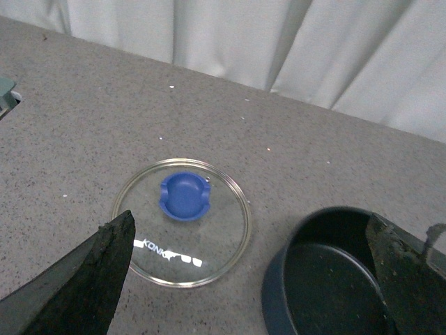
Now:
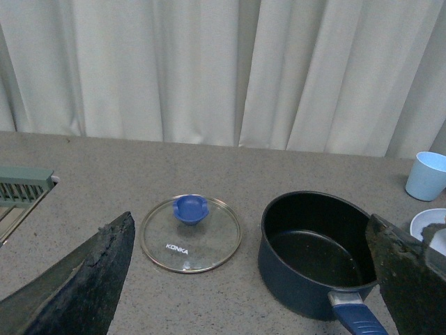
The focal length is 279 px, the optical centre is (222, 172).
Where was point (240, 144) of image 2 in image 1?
[272, 90]
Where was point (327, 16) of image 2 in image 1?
out of view
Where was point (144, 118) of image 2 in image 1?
[150, 26]
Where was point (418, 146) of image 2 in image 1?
out of view
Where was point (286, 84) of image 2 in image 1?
[366, 16]
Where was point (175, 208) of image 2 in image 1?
[164, 192]
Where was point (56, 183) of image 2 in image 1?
[18, 101]
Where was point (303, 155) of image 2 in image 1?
[351, 123]
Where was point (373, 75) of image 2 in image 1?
out of view
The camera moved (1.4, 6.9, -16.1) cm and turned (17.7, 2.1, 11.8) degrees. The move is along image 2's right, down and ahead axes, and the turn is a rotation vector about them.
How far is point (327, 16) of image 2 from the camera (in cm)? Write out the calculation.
In image 1: out of view, so can't triangulate
Depth ≈ 53.5 cm
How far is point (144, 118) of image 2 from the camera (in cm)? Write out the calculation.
In image 1: (150, 26)
Lens distortion: small
With the camera's turn undone = (150, 26) rotated by (-17.7, -2.1, -11.8) degrees = (129, 138)
Shift in y = 138 - 118 = 20 px
Pixels from centre = 138 - 172 = -34 px
Depth = (focal length × move down - pixels from centre × move ahead) / shift = (279 × 6.9 - (-34) × (-16.1)) / 20 = (1925.1 - 547.4) / 20 = 1377.7 / 20 = 68.9 cm
